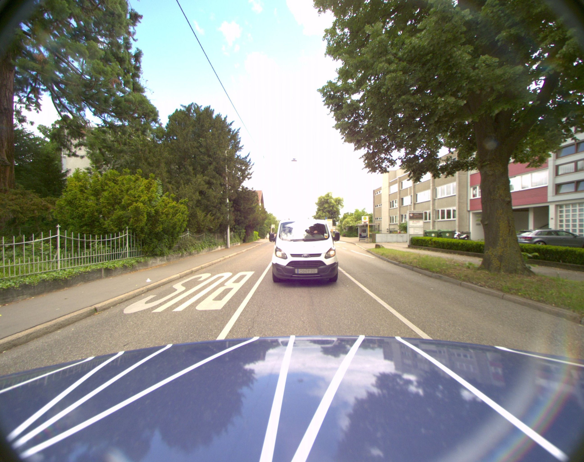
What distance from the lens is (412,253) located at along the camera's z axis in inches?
552

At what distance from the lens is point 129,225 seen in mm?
7678

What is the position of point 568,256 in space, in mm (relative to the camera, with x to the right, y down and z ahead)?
(10173, 847, 7568)

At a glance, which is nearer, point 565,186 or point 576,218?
point 576,218

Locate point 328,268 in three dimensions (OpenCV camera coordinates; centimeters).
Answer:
(96, 96, 556)

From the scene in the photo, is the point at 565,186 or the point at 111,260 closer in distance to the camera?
the point at 111,260

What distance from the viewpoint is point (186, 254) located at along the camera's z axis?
38.3 feet

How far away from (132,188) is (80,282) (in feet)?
13.1

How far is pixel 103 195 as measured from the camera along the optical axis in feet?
25.1

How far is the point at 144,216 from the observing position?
8.15m

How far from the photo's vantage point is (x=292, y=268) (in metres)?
5.59

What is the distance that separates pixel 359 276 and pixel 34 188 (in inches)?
978

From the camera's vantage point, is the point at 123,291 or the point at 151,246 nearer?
the point at 123,291

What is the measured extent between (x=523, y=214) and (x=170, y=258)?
3775 centimetres

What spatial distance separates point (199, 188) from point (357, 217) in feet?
195

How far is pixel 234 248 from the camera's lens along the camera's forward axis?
62.0 feet

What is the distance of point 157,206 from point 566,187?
98.5 ft

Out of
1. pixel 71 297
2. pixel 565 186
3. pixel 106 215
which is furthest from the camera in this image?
pixel 565 186

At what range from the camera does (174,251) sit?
35.3 ft

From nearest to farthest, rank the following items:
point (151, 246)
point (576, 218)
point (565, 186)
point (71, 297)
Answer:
point (71, 297) → point (151, 246) → point (576, 218) → point (565, 186)

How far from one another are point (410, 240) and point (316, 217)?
50951 mm

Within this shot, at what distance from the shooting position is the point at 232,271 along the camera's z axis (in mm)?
9088

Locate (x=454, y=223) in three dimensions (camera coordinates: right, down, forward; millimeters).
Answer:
(21233, -1262, 26997)
